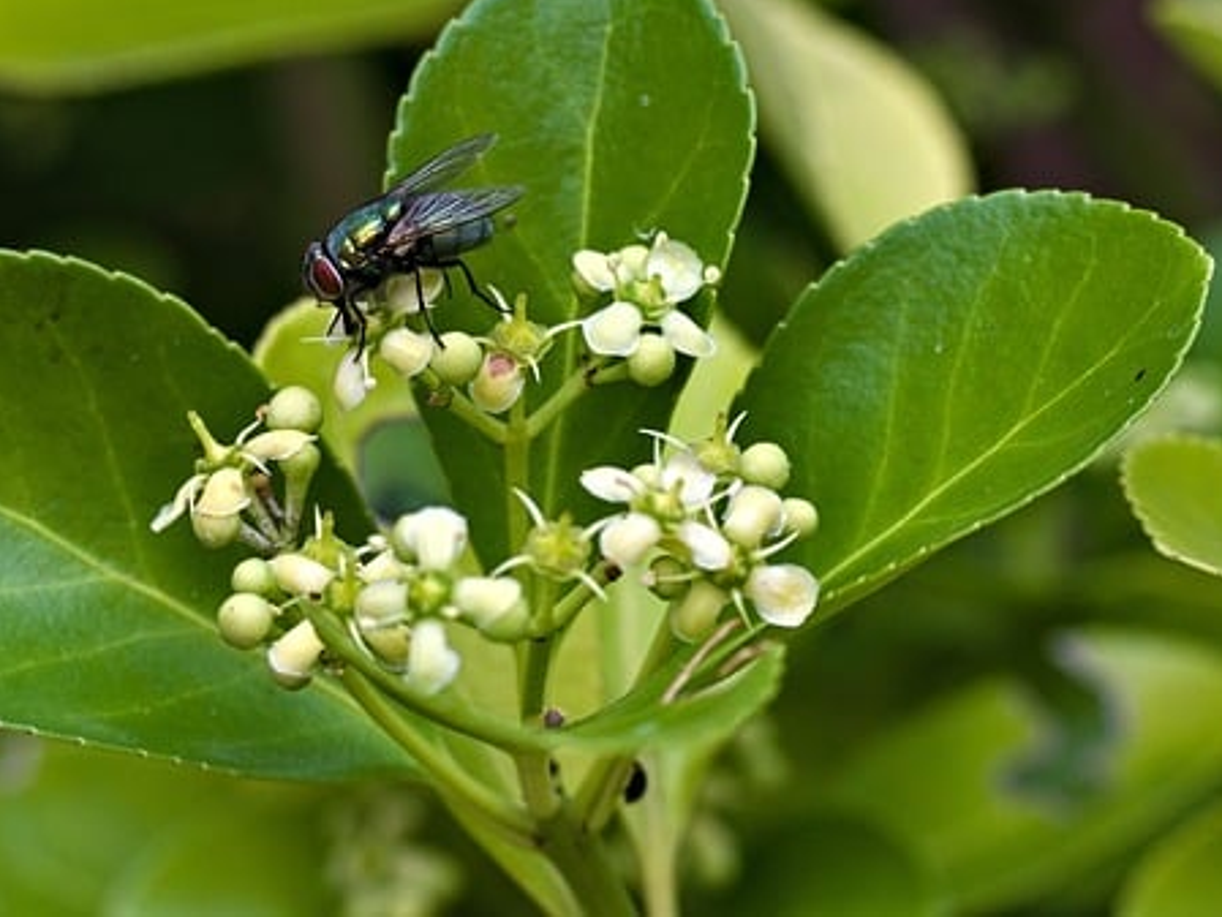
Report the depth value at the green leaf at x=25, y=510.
0.168 meters.
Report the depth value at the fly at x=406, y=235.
0.170 meters.
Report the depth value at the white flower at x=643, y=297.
0.165 meters.
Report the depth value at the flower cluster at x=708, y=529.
0.157 meters.
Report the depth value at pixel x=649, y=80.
0.175 meters.
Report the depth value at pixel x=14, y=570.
0.167 meters.
